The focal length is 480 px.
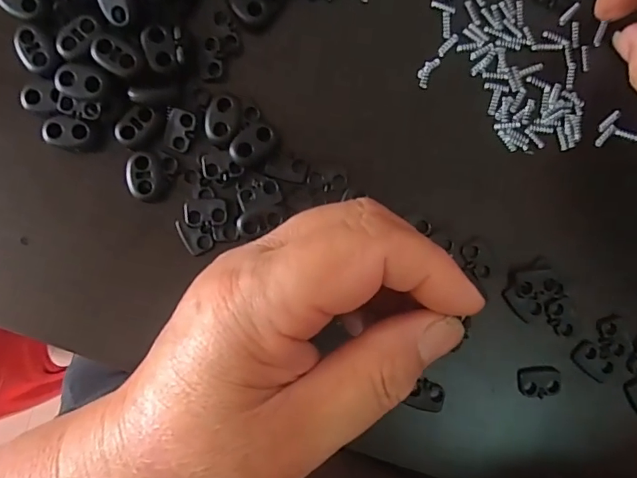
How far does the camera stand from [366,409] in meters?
0.13

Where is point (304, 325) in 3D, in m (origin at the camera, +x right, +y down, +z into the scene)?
(-0.003, 0.022, 0.124)

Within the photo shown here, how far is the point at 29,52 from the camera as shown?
0.20 m

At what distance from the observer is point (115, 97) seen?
202 mm

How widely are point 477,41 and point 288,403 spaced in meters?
0.17

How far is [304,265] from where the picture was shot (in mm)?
124

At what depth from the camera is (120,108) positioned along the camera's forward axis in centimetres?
20.5

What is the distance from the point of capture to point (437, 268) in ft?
0.43

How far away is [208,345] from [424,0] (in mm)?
175

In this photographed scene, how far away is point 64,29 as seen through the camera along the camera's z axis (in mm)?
202

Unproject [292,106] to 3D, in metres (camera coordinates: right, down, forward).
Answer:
(-0.011, -0.059, 0.215)

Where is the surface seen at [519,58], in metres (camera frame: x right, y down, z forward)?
(0.089, -0.080, 0.212)

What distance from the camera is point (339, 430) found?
0.13m

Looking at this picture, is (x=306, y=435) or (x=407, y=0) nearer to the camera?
(x=306, y=435)

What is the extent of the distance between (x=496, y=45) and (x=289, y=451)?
0.19 metres

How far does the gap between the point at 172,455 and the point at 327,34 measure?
17.6cm

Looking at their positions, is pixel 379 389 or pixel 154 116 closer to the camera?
pixel 379 389

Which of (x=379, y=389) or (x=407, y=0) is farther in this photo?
(x=407, y=0)

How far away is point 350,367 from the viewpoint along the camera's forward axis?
0.441 feet

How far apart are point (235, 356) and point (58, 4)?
0.17m

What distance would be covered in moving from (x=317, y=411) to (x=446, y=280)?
0.05m
